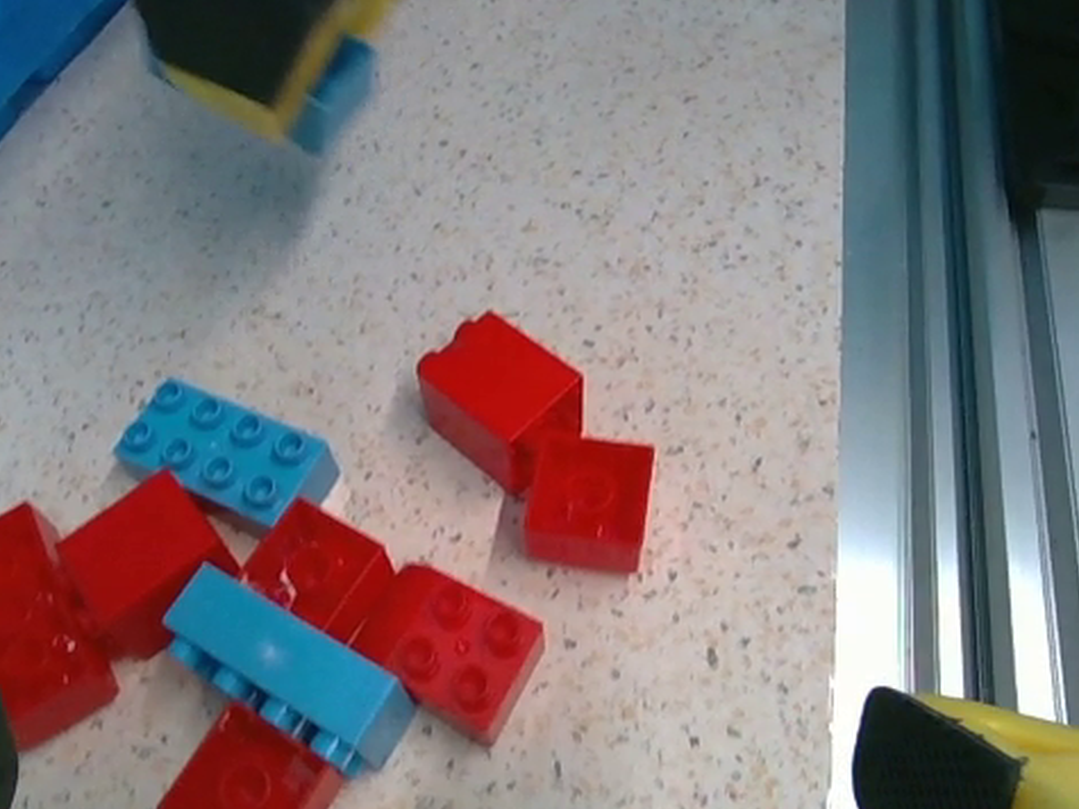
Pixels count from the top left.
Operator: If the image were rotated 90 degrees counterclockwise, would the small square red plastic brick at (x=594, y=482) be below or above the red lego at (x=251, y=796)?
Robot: Above
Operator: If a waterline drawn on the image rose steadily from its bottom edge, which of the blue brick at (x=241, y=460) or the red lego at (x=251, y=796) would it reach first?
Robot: The red lego
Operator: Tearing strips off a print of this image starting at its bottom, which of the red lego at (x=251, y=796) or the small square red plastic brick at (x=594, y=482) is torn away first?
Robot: The red lego
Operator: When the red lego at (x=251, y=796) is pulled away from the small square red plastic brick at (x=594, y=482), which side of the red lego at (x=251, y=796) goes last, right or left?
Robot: Right
